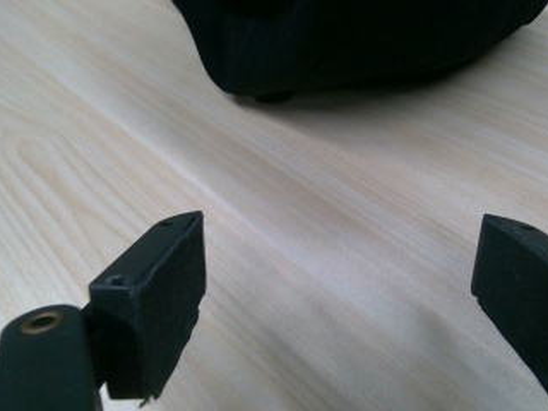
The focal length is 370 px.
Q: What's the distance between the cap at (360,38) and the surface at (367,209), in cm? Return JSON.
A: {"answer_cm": 6.4}
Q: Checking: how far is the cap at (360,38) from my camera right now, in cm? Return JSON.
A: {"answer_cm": 13.7}
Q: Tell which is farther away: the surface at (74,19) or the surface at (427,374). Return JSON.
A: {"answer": "surface at (74,19)"}
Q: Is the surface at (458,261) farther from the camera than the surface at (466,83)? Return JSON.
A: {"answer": false}
